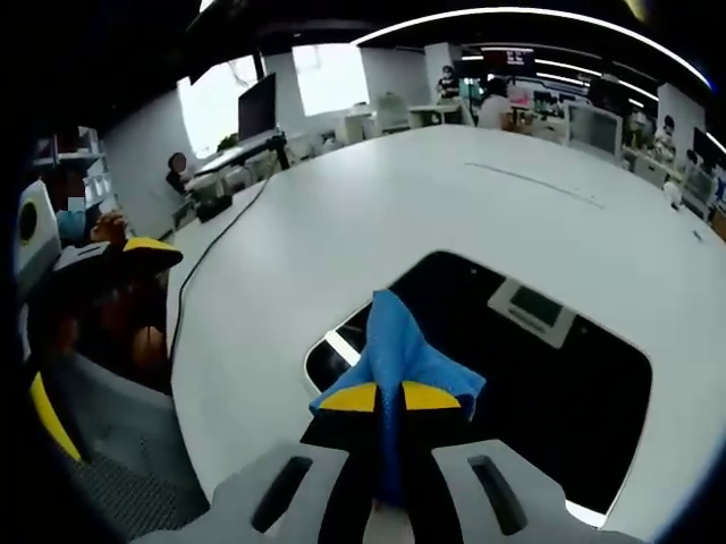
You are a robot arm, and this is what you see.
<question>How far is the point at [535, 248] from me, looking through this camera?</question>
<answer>8.0 in.</answer>
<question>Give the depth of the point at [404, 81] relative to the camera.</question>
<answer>175.4 in.</answer>
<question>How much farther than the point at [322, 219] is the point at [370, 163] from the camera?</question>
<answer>7.3 in.</answer>
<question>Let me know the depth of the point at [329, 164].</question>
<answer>21.9 in.</answer>
